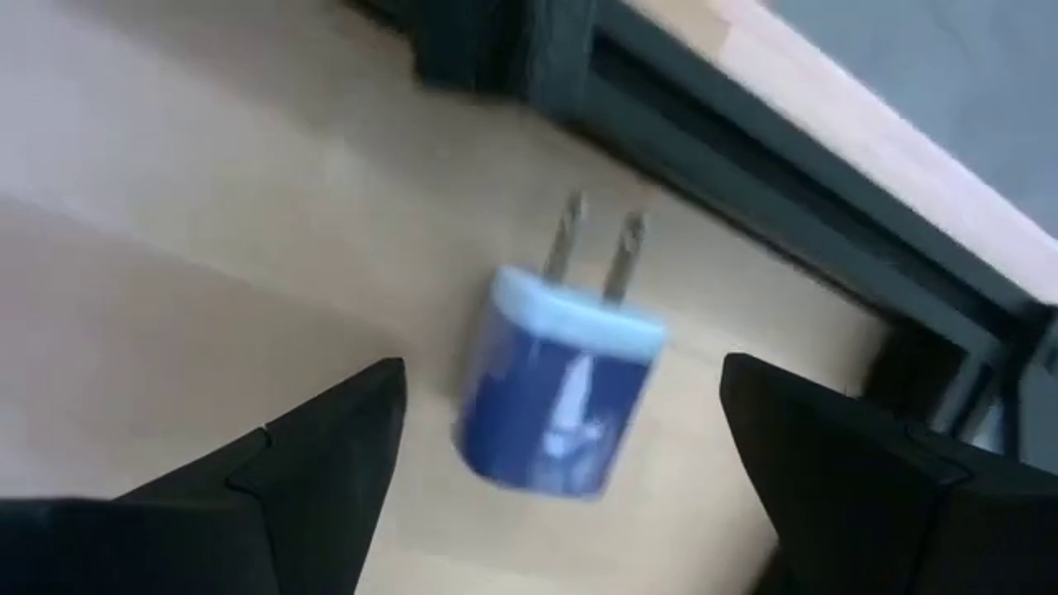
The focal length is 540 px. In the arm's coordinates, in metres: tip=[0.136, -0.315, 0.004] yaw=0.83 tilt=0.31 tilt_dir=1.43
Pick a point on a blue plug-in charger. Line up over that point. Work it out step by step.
Blue plug-in charger: pixel (571, 346)
Going straight down, the gripper lands at: (578, 385)
Offset right in the image ≈ -0.008 m
Offset up in the image ≈ 0.015 m
Image right, in the arm's axes = (cos(yaw), sin(yaw)) = (cos(0.83), sin(0.83)) = (0.675, 0.738)
Image up, in the arm's axes = (-sin(yaw), cos(yaw)) = (-0.738, 0.675)
Move = offset right × image right + offset up × image up = -0.008 × (0.675, 0.738) + 0.015 × (-0.738, 0.675) = (-0.016, 0.004) m
New position = tip + move = (0.136, -0.315) + (-0.016, 0.004) = (0.120, -0.311) m
Distance to move = √((-0.016)² + 0.004²) = 0.016 m
Lined up to begin with (within 0.02 m)? 0.016 < 0.02, so yes
